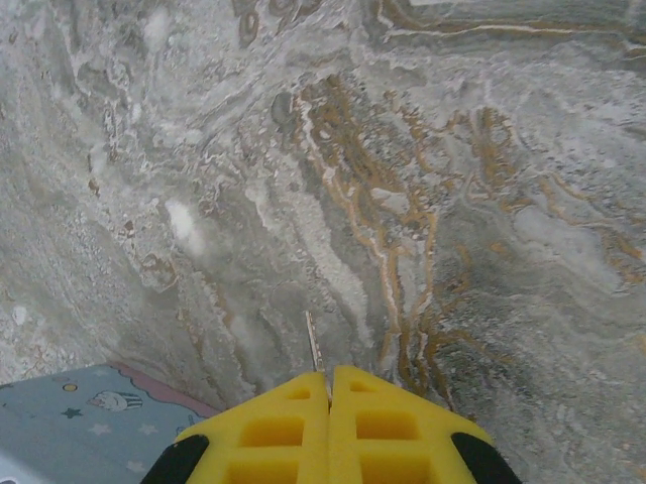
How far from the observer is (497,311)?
0.140 metres

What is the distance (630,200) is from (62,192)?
0.857 feet

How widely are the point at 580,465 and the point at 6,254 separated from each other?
289 mm

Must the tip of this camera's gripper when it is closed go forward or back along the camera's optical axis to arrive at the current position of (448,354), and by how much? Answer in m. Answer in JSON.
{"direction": "forward", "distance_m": 0.050}

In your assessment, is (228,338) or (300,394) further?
(228,338)

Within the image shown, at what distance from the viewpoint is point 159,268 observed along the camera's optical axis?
0.188 metres

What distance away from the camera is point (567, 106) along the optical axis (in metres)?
0.141

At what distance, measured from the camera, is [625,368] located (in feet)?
0.415

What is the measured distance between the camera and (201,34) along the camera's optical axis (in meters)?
0.197

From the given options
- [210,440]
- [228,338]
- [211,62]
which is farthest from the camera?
[211,62]

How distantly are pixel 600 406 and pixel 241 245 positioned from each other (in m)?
0.145

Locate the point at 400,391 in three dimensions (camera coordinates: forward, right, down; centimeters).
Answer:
(7.8, 1.5, 3.0)

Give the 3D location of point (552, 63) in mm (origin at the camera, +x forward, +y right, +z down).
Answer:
(144, 84, -66)

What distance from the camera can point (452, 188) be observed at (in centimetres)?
15.0

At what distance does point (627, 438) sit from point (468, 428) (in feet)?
0.324

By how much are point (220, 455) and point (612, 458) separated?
0.131 metres

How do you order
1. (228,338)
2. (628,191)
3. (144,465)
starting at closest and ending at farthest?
(144,465)
(628,191)
(228,338)

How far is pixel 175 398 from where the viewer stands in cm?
16.5

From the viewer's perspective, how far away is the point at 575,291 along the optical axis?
13.3 centimetres

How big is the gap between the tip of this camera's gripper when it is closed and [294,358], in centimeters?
7.1

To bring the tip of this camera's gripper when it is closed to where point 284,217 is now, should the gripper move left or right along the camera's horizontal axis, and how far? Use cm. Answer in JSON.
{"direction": "left", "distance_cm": 1.8}

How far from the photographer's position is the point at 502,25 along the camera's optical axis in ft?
0.497

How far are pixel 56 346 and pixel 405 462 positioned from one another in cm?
21.0

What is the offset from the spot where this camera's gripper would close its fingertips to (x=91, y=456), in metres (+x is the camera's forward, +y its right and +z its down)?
(0.010, -0.063, 0.022)

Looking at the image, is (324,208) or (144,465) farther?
(324,208)

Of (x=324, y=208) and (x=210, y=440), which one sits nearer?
(x=210, y=440)

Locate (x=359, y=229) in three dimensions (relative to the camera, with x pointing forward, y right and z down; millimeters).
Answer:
(160, 14, -5)
